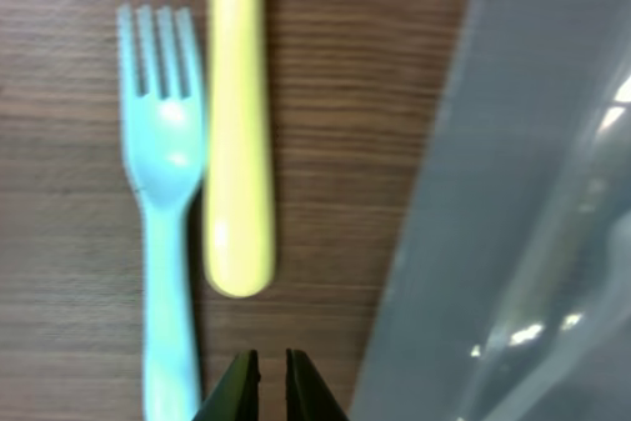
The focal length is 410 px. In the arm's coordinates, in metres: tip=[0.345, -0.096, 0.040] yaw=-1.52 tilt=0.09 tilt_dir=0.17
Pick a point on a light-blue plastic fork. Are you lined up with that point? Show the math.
Light-blue plastic fork: at (163, 111)
Going straight down, the gripper lands at: (274, 274)
Offset right in the picture ≈ -0.033 m
Offset up in the picture ≈ 0.054 m
Picture right, in the arm's axes = (cos(yaw), sin(yaw)) = (cos(-1.52), sin(-1.52)) = (0.051, -0.999)
Picture up, in the arm's axes = (-sin(yaw), cos(yaw)) = (0.999, 0.051)
Move = offset right * picture right + offset up * picture up = -0.033 * (0.051, -0.999) + 0.054 * (0.999, 0.051) = (0.052, 0.036) m
Target = tip + move = (0.345, -0.096) + (0.052, 0.036) = (0.397, -0.060) m
Distance to move = sqrt(0.052^2 + 0.036^2) = 0.063 m
Lined up (within 0.02 m)? 0.063 >= 0.02, so no
